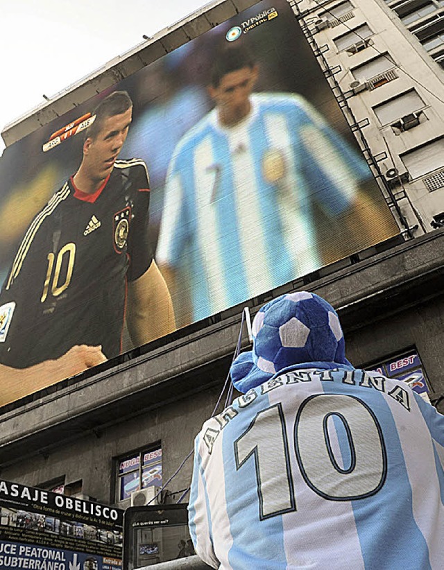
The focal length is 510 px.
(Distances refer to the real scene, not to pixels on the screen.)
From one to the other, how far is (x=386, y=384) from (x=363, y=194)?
1098 cm

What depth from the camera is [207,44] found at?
21.5 meters

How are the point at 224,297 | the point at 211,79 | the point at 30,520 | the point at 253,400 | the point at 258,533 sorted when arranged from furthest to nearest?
the point at 211,79 → the point at 224,297 → the point at 30,520 → the point at 253,400 → the point at 258,533

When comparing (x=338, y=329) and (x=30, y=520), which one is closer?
(x=338, y=329)

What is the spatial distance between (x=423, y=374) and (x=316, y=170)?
6.63 m

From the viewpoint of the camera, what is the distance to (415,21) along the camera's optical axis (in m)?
23.3

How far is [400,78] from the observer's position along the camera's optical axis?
18.0 meters

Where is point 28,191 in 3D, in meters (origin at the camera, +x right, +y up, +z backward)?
(-8.02, 3.86, -20.98)

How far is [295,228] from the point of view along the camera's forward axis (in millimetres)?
12758

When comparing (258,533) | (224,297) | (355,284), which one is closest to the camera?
(258,533)

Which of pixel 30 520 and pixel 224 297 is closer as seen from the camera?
pixel 30 520

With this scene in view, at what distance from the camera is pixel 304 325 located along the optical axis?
7.53 ft

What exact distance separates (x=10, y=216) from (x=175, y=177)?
26.6 feet

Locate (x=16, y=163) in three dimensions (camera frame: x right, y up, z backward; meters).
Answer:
(-9.36, 5.56, -23.17)

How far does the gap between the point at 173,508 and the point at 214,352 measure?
4537 millimetres

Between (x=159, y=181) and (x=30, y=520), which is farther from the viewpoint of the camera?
(x=159, y=181)

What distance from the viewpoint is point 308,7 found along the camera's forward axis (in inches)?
989

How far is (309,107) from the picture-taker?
15484mm

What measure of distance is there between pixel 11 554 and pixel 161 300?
7.22 metres

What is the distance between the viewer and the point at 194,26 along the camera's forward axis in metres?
30.5

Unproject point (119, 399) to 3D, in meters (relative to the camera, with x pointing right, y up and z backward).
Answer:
(-2.31, -2.59, -11.47)

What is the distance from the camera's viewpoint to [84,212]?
17812mm

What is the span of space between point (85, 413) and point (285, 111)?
10609 millimetres
